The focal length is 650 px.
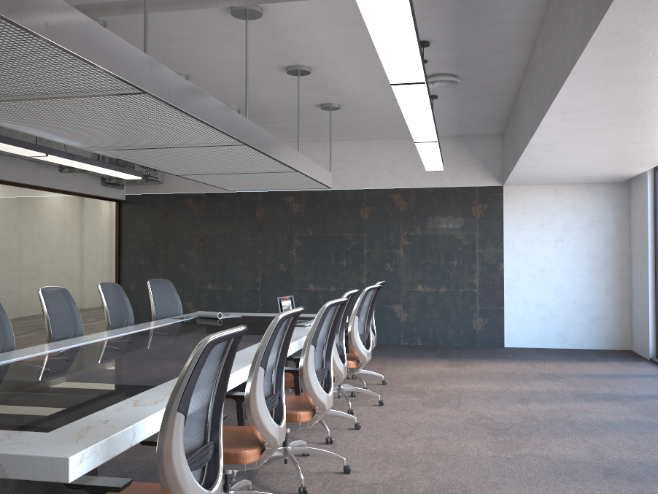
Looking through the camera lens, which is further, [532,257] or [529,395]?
[532,257]

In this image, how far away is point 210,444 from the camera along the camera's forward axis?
2557 mm

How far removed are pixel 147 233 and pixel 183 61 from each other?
557 cm

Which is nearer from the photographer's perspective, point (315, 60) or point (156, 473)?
point (156, 473)

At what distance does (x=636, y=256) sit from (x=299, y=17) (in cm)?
669

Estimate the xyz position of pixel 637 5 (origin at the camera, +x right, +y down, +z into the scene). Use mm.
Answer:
(1370, -1071, 2859)

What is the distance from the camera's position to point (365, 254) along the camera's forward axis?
10624mm

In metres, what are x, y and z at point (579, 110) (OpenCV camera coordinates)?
(1.91, -1.04, 4.93)

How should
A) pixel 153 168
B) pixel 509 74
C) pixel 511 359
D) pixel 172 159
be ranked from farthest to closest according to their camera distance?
pixel 511 359 → pixel 509 74 → pixel 153 168 → pixel 172 159

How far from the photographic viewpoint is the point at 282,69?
6640mm

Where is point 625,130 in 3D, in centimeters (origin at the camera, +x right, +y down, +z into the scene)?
(264, -103, 574)

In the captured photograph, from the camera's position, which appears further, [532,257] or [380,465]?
[532,257]

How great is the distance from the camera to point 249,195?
11.0m

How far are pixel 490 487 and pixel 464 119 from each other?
20.0 ft

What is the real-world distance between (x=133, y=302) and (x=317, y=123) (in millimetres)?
4770

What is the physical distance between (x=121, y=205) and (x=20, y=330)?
3.24 metres

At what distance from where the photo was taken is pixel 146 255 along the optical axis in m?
11.4

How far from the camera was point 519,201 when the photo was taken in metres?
10.1

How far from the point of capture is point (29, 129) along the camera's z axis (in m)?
4.48

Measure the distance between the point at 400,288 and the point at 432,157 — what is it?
416 centimetres

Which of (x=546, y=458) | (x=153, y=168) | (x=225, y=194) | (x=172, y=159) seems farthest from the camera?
(x=225, y=194)

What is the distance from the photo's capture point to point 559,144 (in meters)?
6.41

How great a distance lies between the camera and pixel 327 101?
26.3ft
